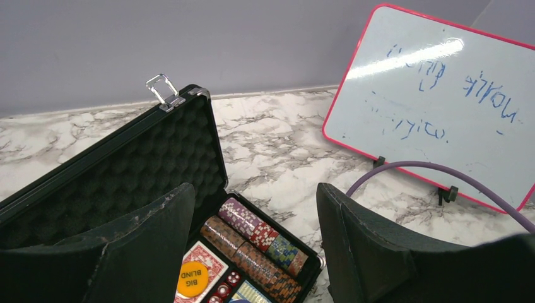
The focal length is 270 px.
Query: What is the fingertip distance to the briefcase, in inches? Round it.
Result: 9 inches.
